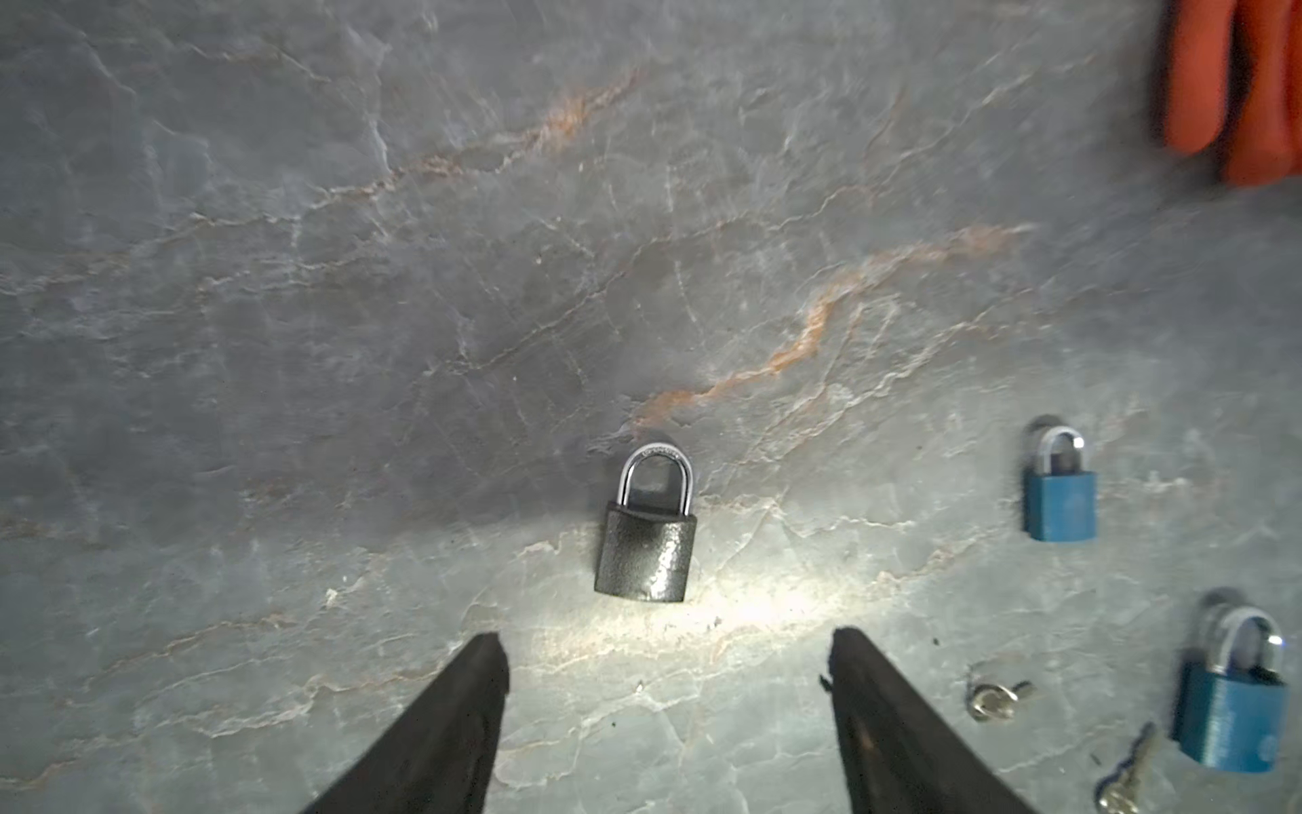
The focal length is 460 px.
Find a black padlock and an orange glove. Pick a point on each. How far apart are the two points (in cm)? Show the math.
Black padlock: pixel (644, 564), depth ≈ 15.8 cm
Orange glove: pixel (1195, 69), depth ≈ 17.3 cm
Gap in the image plane ≈ 27.0 cm
Depth gap = 17.3 - 15.8 = 1.5 cm
Total distance = √(gap in the image plane² + depth gap²) = √(27.0² + 1.5²) = 27.0 cm
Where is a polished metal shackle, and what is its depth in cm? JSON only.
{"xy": [658, 448], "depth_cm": 16.4}
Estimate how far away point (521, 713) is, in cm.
16.5
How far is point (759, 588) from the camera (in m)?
0.17
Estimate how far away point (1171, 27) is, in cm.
18.8
